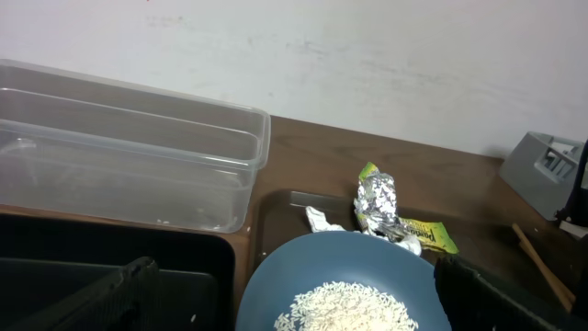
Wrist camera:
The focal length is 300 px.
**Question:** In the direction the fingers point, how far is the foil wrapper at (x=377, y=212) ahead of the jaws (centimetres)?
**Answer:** 22.8

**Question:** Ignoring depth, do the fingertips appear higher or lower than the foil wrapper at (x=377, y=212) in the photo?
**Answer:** lower

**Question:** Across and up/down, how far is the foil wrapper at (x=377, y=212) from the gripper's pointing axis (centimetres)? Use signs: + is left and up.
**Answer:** (-9.7, -13.7)

